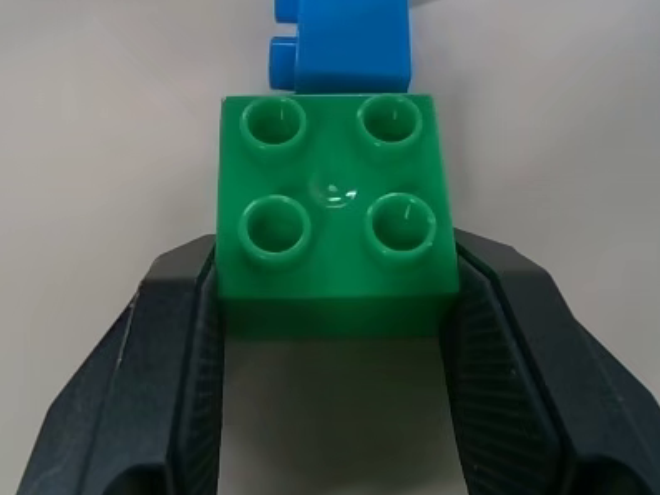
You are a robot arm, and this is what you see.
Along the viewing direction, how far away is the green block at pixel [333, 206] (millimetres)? 84 millimetres
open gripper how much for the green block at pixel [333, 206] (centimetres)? 3.0 centimetres
